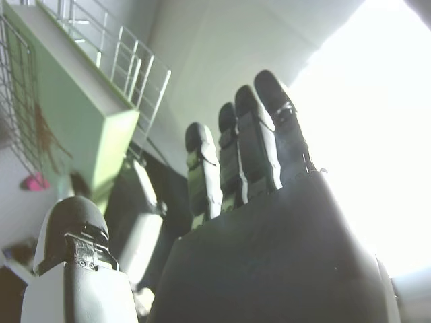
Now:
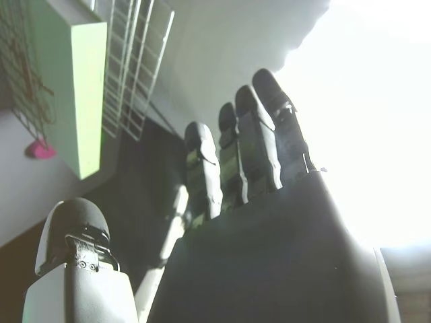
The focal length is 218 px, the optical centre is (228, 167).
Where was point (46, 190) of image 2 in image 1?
[37, 221]
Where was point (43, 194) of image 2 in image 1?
[34, 224]
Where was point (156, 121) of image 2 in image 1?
[152, 155]
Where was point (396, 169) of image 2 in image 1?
[382, 205]
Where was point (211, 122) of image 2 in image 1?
hidden
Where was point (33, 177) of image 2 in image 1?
[25, 208]
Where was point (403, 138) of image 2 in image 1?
[387, 176]
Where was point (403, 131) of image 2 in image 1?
[385, 170]
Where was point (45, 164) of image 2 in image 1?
[39, 196]
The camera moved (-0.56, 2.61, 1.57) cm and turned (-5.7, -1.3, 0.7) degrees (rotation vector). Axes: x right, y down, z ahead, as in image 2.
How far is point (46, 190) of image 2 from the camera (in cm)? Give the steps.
Same point in image 1: (37, 221)
Lens distortion: small
Corrected for the turn = (37, 221) rotated by (5.7, 1.3, -0.7) degrees = (50, 200)
Disparity in y = 200 - 190 = 10 px
Pixels from centre = 200 - 167 = 33 px
Depth = (focal length × move down - pixels from centre × move ahead) / disparity = (218 × 2.61 - 33 × 1.57) / 10 = (568.98 - 51.81) / 10 = 517.17 / 10 = 51.7 cm
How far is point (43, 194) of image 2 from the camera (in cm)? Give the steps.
Same point in image 1: (34, 224)
Lens distortion: small
Corrected for the turn = (34, 224) rotated by (5.7, 1.3, -0.7) degrees = (47, 203)
Disparity in y = 203 - 194 = 9 px, too small to triangulate
Depth by eye ≈ 51.0 cm
